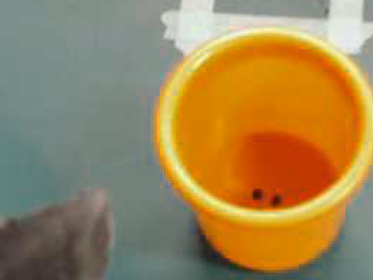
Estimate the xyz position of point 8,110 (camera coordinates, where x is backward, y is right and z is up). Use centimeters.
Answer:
(-31.3, -5.9, 1.0)

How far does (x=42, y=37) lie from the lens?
327 mm

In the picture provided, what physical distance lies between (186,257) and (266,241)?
0.044m

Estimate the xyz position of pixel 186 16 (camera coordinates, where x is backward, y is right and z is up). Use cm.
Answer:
(-32.6, 0.0, 4.3)

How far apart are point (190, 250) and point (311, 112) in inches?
2.20

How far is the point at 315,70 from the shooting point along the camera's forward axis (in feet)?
0.843

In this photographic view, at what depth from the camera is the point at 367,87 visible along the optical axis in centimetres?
24.1

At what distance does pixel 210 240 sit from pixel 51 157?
64 mm

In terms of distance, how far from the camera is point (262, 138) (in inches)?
11.59

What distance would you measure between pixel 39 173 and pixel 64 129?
0.68 inches

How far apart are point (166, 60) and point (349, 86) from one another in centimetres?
8.9

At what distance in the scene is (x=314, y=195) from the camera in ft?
0.938

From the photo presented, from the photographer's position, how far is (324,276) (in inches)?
10.84

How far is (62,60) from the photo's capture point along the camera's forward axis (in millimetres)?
321

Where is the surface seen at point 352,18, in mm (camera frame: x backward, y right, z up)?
(-319, 57, 42)

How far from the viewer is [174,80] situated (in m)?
0.247

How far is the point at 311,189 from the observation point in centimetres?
28.7

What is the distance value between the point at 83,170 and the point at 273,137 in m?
0.062
